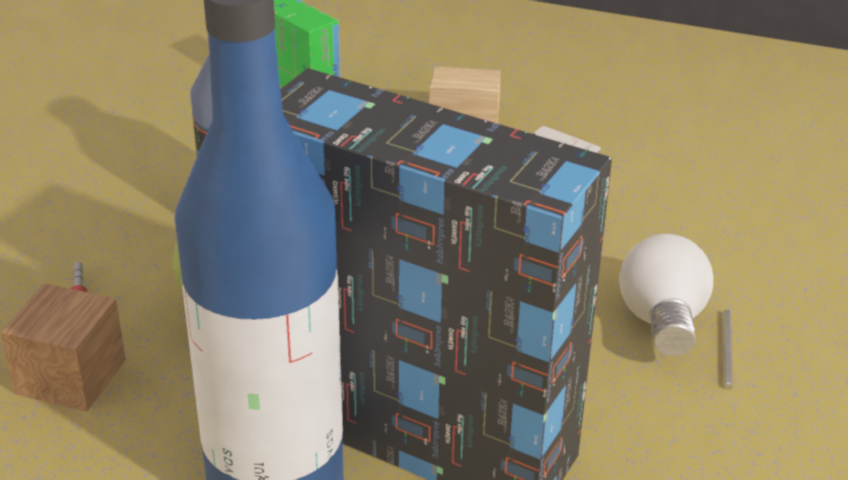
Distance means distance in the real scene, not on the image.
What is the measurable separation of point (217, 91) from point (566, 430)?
0.903 ft

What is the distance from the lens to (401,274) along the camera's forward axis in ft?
2.218

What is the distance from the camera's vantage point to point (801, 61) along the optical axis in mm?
1151

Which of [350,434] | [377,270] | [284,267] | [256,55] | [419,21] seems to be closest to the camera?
[256,55]

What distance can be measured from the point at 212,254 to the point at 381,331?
12.7 centimetres

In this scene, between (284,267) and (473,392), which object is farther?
(473,392)

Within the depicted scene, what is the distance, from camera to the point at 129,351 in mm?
837

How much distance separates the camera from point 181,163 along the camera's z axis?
101.0 centimetres

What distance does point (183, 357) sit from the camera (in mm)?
833

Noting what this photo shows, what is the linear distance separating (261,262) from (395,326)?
4.40 inches

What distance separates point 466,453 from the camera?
72.4 cm

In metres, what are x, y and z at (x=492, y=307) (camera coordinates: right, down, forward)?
(0.034, 0.033, 0.657)

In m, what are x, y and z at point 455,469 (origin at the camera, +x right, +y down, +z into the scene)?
(0.017, 0.126, 0.735)

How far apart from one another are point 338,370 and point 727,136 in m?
0.481

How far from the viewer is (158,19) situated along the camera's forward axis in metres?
1.199

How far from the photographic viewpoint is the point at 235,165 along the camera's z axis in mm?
599

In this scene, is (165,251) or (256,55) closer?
(256,55)

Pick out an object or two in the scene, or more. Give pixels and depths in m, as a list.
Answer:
- box [456,280]: 0.659 m
- bulb [667,289]: 0.822 m
